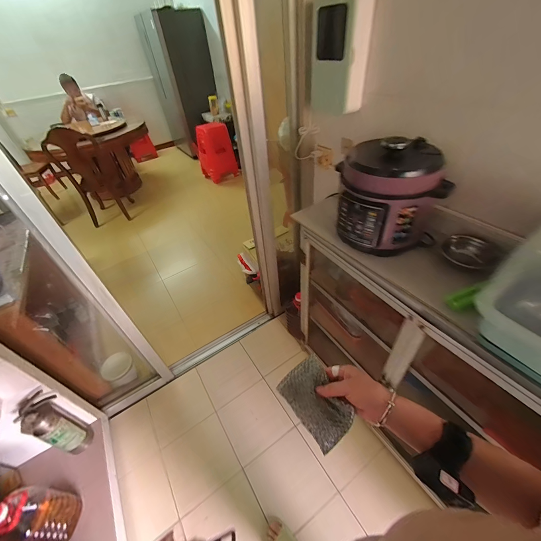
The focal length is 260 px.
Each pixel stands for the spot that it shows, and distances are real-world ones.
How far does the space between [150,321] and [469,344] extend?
1.66 metres

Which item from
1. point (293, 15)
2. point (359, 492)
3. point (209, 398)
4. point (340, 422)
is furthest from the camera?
point (209, 398)

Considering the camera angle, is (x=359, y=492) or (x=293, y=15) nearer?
(x=293, y=15)

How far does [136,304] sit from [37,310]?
49.7cm

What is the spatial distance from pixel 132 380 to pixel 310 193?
4.466 feet

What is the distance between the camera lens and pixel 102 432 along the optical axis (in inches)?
45.41

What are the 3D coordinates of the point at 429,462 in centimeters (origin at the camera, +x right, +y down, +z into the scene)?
(21.1, 25.4, 35.1)

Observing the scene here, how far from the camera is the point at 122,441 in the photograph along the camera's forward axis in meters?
1.21

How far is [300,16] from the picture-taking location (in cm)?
84.5

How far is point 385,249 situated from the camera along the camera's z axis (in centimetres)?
77.8

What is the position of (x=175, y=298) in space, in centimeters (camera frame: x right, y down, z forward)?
(-68.9, 19.7, 187.2)

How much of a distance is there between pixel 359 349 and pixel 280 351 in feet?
1.99

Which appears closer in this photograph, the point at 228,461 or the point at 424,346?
the point at 424,346

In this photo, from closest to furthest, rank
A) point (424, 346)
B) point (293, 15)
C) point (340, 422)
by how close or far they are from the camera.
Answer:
point (340, 422)
point (424, 346)
point (293, 15)

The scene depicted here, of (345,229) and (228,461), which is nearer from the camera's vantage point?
(345,229)

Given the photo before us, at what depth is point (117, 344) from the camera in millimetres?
1516

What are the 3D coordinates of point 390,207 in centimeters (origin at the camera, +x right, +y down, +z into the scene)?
(31.0, -16.4, 66.8)

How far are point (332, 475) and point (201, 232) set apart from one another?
77.17 inches

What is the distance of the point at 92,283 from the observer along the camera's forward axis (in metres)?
0.93

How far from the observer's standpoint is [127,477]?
3.614 ft

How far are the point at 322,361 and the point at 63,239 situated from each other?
120.9 centimetres

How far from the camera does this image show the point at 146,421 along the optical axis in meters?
1.29

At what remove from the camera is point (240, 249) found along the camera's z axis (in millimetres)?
2106
